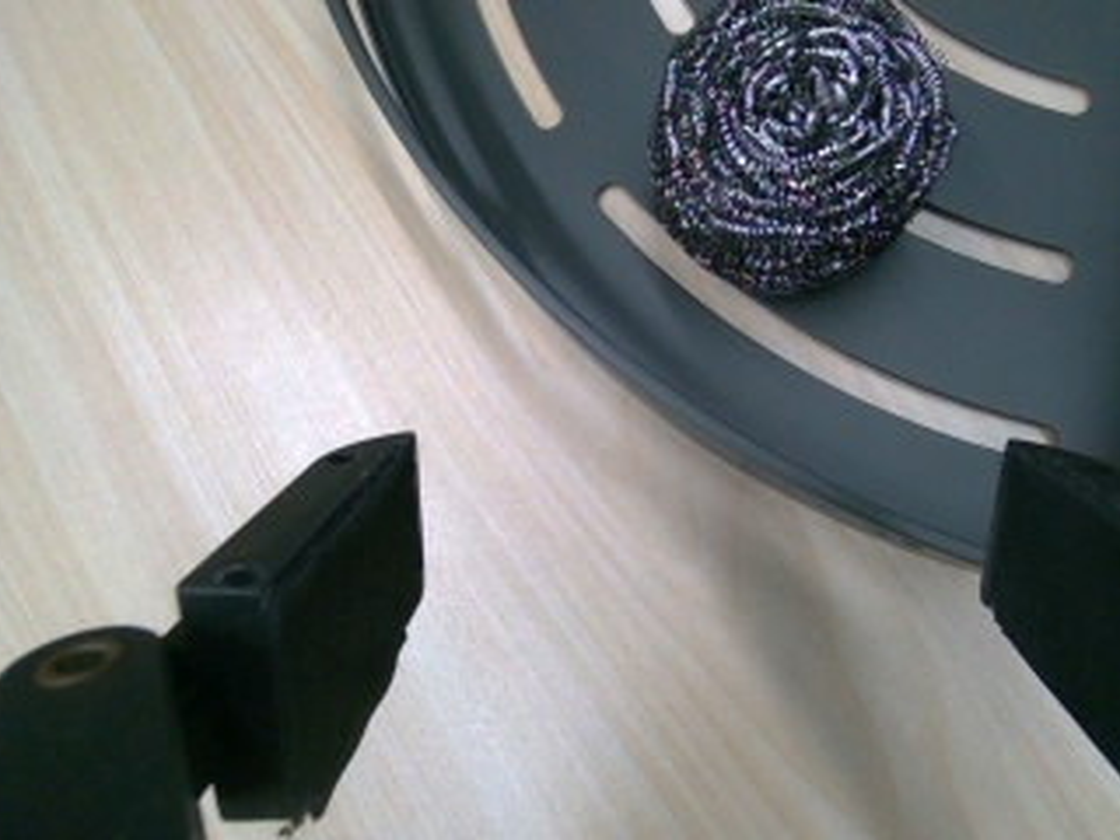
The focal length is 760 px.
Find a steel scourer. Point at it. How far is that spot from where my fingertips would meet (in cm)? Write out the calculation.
Where the fingertips would meet: pixel (688, 463), depth ≈ 11.2 cm
Steel scourer: pixel (799, 141), depth ≈ 13.9 cm
Ahead = object depth - fingertip depth = 13.9 - 11.2 = 2.7 cm
Right of the fingertips ≈ 2.3 cm
Down from the fingertips ≈ -5.7 cm
Total distance = √(ahead² + right² + down²) = √(2.7² + 2.3² + (-5.7)²) = 6.7 cm
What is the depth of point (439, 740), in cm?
17.4
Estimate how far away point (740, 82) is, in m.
0.144
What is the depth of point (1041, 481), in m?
0.084
